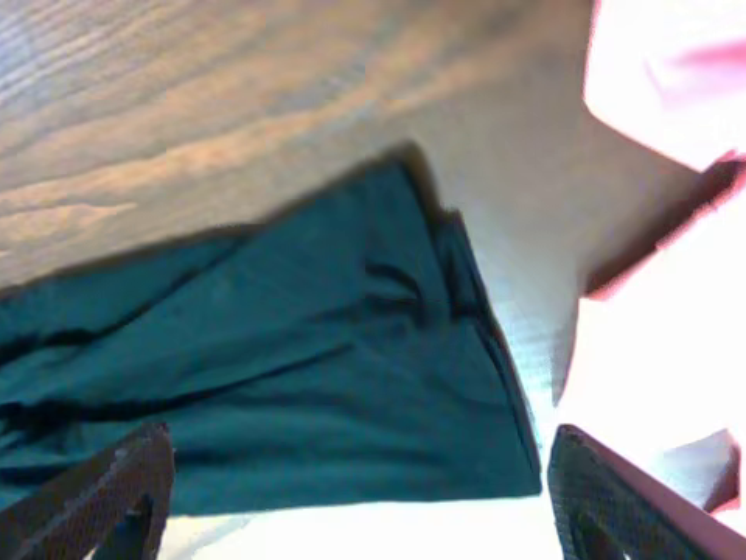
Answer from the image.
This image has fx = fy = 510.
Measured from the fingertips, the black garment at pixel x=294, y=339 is 167 mm away.
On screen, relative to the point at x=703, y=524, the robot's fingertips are higher.
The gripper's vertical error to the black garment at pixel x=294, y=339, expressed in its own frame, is 65 mm down.
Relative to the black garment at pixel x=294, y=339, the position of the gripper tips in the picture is lower.
